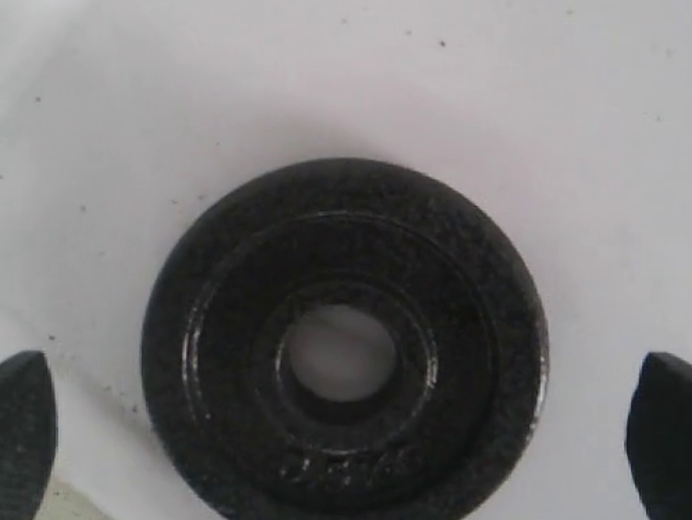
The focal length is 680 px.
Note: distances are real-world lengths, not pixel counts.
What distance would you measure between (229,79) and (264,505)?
0.099m

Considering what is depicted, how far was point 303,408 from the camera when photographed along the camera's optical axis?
16.1 cm

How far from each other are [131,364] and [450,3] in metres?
0.116

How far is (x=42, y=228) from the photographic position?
16.9 cm

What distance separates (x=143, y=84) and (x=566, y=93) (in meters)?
0.099

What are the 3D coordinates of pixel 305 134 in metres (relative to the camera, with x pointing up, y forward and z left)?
(0.030, 0.161, 0.010)

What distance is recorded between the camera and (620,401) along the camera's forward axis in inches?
6.61

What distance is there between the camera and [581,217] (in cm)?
16.1

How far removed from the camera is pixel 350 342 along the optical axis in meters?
0.167

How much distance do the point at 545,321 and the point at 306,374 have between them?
5.8 cm

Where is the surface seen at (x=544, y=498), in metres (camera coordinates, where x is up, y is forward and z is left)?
(-0.058, 0.173, -0.049)

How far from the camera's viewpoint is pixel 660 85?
154 mm

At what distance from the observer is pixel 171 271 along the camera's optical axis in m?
0.155

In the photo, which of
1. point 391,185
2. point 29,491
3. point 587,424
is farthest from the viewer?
point 587,424

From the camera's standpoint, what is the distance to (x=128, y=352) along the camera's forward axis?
0.567 ft

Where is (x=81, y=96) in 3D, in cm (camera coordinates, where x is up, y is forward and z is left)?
(3.9, 16.3, 6.3)

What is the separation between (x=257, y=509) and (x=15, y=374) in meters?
0.075

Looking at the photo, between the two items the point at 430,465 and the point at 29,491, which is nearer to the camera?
the point at 29,491

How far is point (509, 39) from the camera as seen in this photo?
0.155 meters

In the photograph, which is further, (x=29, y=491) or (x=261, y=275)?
(x=261, y=275)

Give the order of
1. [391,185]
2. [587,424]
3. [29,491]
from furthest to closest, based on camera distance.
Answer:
[587,424] > [391,185] > [29,491]

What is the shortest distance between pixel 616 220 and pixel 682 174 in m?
0.018

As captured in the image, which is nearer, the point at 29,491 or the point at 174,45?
the point at 29,491
